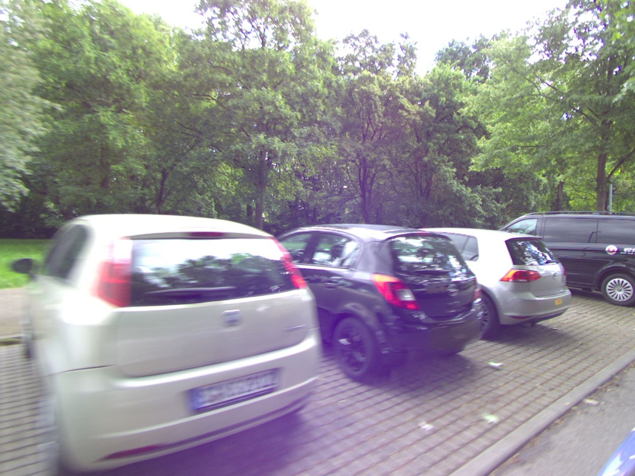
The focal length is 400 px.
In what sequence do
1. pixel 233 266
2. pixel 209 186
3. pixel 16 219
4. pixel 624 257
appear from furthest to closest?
pixel 16 219, pixel 209 186, pixel 624 257, pixel 233 266

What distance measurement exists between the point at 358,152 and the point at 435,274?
17.1 m

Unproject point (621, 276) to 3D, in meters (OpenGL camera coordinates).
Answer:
(6.36, -0.78, -8.12)

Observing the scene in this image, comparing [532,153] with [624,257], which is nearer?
[624,257]

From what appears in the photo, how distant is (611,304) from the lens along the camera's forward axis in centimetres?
786

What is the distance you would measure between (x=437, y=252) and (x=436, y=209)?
1796cm

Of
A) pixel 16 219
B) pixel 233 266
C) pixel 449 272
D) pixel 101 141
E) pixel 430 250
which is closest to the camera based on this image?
pixel 233 266

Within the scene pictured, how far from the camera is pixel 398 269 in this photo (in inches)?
146

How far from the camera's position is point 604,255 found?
327 inches

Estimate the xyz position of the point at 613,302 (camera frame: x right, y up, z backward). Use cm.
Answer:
(627, -130, -821)

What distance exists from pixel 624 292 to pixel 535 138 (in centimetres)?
551

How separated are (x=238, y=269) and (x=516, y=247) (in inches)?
153

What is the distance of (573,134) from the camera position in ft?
34.6

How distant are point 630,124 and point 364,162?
14.1 m

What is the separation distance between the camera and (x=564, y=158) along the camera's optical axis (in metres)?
13.1

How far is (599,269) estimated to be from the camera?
8.43m

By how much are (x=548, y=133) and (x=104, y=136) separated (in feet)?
52.4

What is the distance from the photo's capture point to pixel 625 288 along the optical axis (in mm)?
8024

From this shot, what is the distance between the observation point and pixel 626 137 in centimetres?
1168

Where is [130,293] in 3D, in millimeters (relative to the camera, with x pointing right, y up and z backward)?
(-1863, -533, -4016)

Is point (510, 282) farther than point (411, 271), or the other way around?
point (510, 282)

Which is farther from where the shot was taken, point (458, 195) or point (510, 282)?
point (458, 195)

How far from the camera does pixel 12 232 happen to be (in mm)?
34337
